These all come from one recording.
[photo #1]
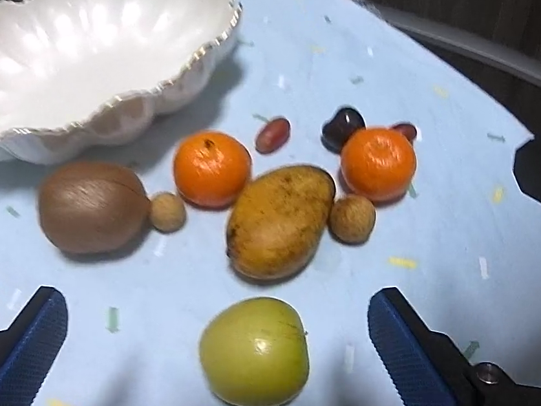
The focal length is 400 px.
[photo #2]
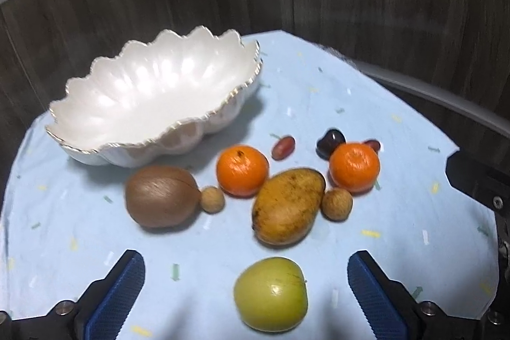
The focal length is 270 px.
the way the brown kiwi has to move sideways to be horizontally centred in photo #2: right.
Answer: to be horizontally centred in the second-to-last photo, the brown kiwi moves right.
